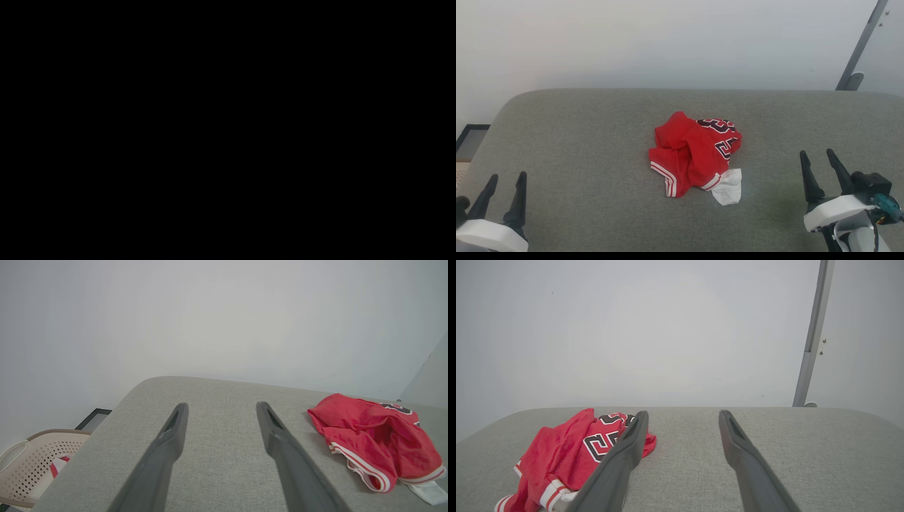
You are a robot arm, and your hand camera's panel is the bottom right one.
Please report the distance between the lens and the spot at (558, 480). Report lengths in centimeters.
Depth: 19.6 centimeters.
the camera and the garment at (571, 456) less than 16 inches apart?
Yes
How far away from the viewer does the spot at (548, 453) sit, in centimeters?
Depth: 21.4 centimeters.
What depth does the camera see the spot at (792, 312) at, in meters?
It's about 0.486 meters away.
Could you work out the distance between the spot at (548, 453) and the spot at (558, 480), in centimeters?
I'd say 4.0 centimeters.
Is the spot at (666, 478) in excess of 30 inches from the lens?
No
